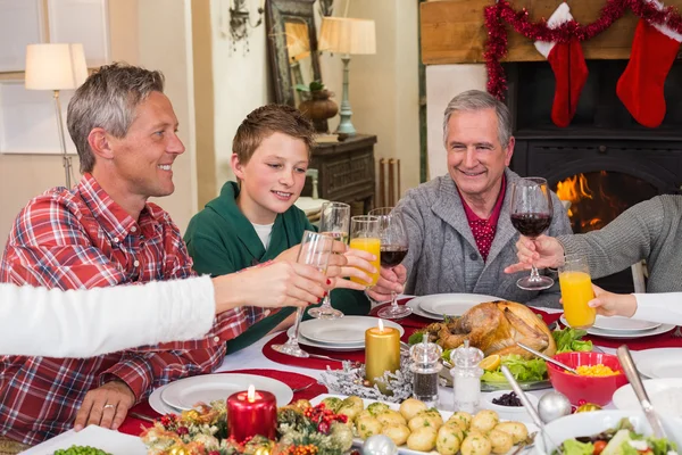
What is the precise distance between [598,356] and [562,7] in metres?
2.64

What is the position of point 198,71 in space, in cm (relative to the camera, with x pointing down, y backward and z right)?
(-93, -516, -85)

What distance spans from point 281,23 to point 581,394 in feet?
15.0

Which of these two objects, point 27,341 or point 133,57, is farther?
point 133,57

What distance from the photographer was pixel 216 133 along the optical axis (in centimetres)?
521

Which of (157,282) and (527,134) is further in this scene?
(527,134)

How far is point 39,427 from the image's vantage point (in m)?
1.74

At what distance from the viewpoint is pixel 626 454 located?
101 centimetres

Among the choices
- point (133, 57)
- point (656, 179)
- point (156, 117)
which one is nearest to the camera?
point (156, 117)

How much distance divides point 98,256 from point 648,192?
309 cm

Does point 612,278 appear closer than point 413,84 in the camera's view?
Yes

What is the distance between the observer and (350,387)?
60.7 inches

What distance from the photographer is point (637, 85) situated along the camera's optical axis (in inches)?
150

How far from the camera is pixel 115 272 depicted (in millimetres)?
1709

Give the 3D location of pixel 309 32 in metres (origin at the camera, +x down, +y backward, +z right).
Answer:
(-1.37, -6.09, -0.22)

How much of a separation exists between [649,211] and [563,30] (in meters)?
1.65

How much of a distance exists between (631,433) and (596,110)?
11.1ft

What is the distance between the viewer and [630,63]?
12.5 ft

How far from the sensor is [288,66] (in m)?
5.80

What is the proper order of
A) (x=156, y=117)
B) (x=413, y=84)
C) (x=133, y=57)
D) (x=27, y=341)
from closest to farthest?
1. (x=27, y=341)
2. (x=156, y=117)
3. (x=133, y=57)
4. (x=413, y=84)

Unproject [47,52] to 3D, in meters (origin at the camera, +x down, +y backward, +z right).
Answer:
(-0.92, -4.58, -1.55)

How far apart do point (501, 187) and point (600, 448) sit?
69.2 inches

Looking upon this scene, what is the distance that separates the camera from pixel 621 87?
388cm
